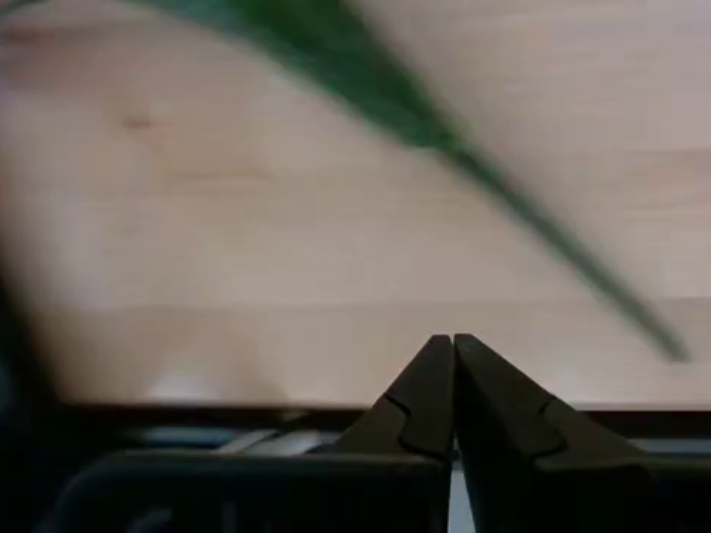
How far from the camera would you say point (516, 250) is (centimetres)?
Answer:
14.5 centimetres
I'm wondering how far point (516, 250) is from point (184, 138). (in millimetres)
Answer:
107 millimetres
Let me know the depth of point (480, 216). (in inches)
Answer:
5.6 inches
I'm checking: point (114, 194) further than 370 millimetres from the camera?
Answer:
no
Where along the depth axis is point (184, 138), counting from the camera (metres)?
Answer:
0.149 metres
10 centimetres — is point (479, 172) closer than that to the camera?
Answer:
no
